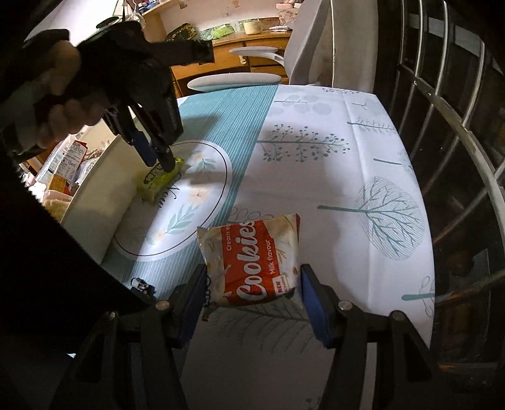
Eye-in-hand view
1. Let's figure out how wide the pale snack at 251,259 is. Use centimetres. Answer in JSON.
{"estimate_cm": 5.4}
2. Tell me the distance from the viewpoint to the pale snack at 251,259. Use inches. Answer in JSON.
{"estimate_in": 4.2}
